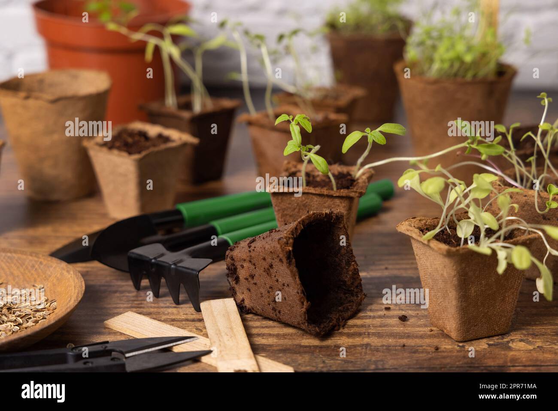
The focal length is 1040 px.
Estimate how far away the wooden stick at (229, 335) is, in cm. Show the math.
Edges: (213, 299), (239, 371)
Actual size ~ 4.2 cm
Size in the image = sqrt((239 - 213)**2 + (371 - 299)**2) = 77 px
Distance from the camera = focal length * actual size / size in the image = 1040 * 4.2 / 77 = 56.7 cm
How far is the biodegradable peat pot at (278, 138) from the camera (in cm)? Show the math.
Edges: (251, 143), (348, 122)
Actual size ~ 7.2 cm
Size in the image = sqrt((348 - 251)**2 + (143 - 122)**2) = 99 px
Distance from the camera = focal length * actual size / size in the image = 1040 * 7.2 / 99 = 75.6 cm
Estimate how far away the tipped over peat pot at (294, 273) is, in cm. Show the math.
Edges: (232, 297), (356, 260)
Actual size ~ 7.4 cm
Size in the image = sqrt((356 - 232)**2 + (297 - 260)**2) = 129 px
Distance from the camera = focal length * actual size / size in the image = 1040 * 7.4 / 129 = 59.7 cm
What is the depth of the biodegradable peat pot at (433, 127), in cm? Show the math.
Edges: (394, 71), (517, 71)
Actual size ~ 9.0 cm
Size in the image = 517 - 394 = 123 px
Distance from the camera = focal length * actual size / size in the image = 1040 * 9.0 / 123 = 76.1 cm
